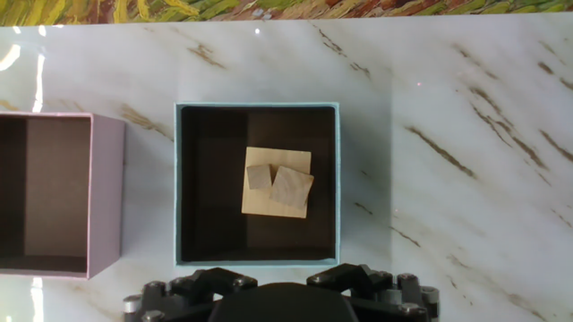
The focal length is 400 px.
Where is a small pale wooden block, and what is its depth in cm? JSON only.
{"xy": [257, 171], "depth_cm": 34.7}
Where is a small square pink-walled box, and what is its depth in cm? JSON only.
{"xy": [60, 147], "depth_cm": 41.5}
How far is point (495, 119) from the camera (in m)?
0.42
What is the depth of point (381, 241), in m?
0.42
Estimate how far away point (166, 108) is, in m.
0.42
